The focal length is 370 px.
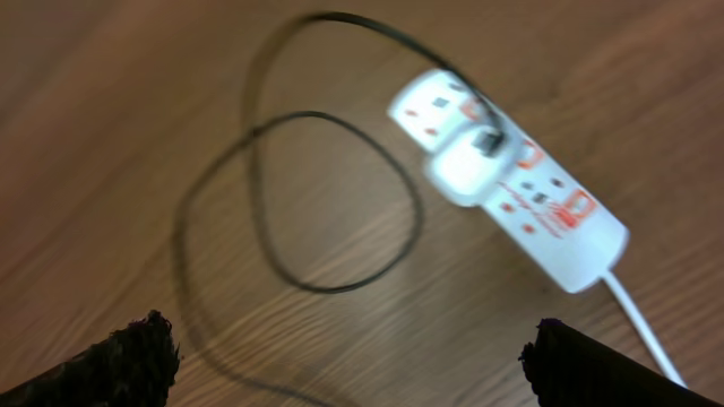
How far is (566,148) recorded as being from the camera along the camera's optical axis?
0.301 meters

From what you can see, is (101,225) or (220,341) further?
(101,225)

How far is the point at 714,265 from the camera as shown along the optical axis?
0.276 m

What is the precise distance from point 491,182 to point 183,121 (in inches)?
12.31

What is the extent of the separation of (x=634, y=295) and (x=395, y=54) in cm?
28.3

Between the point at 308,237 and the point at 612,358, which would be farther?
the point at 308,237

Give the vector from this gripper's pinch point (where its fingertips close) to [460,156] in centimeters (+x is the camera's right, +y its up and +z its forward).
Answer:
(7.3, 6.7, 16.6)

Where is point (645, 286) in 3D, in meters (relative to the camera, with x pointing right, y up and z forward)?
(0.225, -0.067, 0.285)

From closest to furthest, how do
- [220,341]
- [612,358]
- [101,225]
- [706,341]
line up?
[612,358] → [706,341] → [220,341] → [101,225]

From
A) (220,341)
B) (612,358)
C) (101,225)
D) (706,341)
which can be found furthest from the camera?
(101,225)

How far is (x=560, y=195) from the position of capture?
278 mm

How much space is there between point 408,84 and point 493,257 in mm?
170

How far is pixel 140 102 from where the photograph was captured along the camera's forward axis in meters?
0.398

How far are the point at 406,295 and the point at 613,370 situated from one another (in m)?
0.264

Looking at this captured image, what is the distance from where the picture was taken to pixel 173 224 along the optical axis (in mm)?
384

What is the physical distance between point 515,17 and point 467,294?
0.242m

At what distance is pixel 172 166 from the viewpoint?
1.266 feet

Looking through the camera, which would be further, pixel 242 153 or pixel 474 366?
pixel 242 153

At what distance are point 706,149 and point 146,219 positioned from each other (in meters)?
0.510

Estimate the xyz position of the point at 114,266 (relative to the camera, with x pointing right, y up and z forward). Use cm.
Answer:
(-26.8, -7.1, 39.9)

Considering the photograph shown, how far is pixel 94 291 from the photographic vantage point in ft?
1.327

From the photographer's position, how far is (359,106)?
1.122 ft

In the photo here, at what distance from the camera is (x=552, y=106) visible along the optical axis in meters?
0.305

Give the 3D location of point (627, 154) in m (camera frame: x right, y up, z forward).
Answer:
(0.215, 0.038, 0.291)

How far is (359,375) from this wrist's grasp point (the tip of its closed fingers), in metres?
0.270

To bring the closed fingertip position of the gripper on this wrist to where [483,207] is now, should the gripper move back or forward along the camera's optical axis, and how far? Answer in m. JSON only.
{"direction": "forward", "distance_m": 0.196}

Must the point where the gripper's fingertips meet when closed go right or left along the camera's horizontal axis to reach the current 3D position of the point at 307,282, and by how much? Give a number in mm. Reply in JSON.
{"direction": "left", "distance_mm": 49}
